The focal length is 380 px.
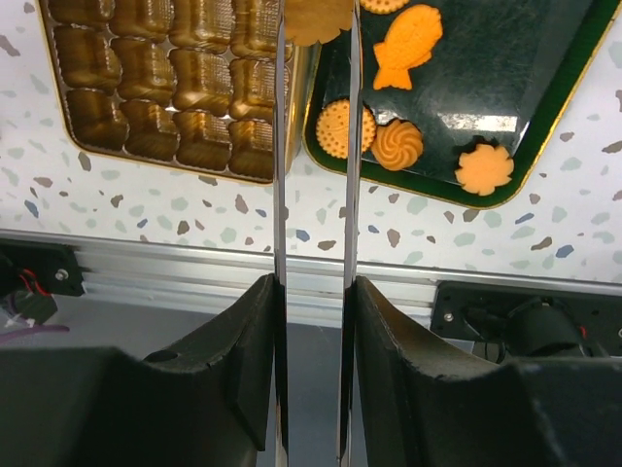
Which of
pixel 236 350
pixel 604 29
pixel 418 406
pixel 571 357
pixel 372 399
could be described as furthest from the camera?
pixel 604 29

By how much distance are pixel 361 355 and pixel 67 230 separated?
425mm

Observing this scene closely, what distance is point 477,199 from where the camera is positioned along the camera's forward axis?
1.046 feet

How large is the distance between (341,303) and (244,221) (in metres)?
0.14

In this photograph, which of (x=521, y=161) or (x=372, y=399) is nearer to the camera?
(x=372, y=399)

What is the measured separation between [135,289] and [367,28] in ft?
1.23

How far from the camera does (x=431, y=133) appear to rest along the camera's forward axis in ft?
1.03

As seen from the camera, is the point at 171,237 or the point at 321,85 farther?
the point at 171,237

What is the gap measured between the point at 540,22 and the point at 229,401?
316 mm

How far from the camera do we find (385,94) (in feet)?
0.99

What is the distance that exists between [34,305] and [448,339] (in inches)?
20.32

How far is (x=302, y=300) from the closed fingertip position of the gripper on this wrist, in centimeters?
28.0

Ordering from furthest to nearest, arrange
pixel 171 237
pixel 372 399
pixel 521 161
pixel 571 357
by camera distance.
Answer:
pixel 171 237 > pixel 521 161 > pixel 372 399 > pixel 571 357

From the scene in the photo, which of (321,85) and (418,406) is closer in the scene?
(418,406)

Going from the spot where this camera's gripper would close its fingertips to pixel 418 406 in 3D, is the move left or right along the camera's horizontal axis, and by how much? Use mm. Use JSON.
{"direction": "right", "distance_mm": 16}

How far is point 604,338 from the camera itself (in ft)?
1.26

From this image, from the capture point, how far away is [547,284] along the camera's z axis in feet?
1.22

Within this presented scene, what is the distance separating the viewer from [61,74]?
278 millimetres

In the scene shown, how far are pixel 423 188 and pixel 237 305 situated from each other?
0.25 m

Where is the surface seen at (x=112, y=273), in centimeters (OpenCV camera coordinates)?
(-24.4, 4.0, 44.7)

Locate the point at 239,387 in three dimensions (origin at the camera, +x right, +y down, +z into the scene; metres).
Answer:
(-0.016, 0.030, 0.078)

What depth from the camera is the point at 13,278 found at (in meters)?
0.45

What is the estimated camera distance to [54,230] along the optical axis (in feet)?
1.41

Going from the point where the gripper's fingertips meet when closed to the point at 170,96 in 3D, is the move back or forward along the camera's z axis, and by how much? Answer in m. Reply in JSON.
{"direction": "forward", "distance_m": 0.129}

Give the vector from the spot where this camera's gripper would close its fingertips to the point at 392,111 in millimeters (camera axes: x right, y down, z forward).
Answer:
(61, -121, 158)

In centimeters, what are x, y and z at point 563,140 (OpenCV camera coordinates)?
(19.6, -7.9, 30.3)

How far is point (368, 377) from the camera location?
0.11 meters
